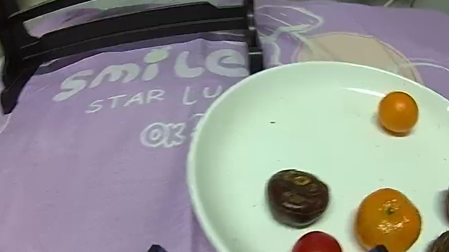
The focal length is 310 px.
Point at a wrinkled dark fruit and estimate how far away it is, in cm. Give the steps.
Pixel: (297, 198)
Edges: (265, 191), (327, 207)
Size in pixels = sqrt((327 - 265)^2 + (207 - 191)^2) = 64 px
Real size ≈ 4.1 cm
Distance = focal length * real size / size in pixels = 310 * 4.1 / 64 = 19.9 cm
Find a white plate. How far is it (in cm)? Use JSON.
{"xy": [317, 129], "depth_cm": 27.1}
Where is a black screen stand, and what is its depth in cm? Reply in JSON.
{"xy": [115, 38], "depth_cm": 34.3}
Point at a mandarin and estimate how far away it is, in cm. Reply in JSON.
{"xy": [389, 221], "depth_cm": 17.0}
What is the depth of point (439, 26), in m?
0.435
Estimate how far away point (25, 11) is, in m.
0.278
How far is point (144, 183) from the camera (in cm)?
22.5
